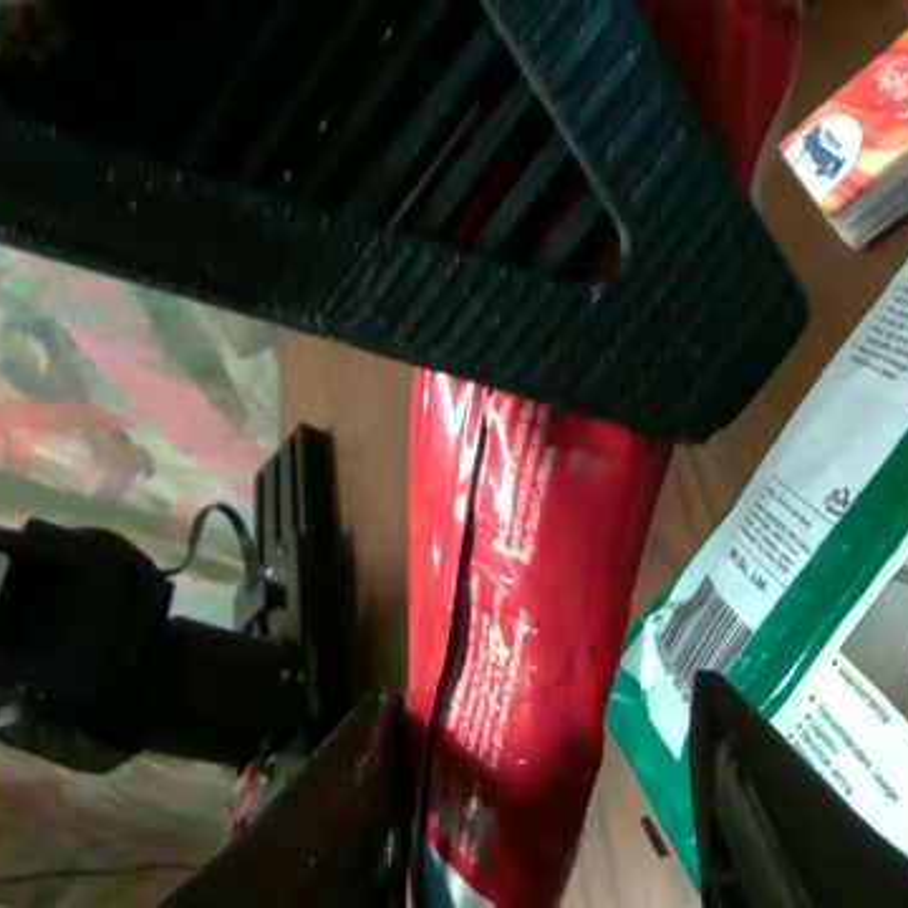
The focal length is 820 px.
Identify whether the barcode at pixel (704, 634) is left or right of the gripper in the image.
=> right
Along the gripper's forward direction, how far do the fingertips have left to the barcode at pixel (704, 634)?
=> ~124 millimeters
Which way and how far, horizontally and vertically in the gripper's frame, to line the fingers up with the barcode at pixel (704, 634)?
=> 50 millimeters right, 78 millimeters down
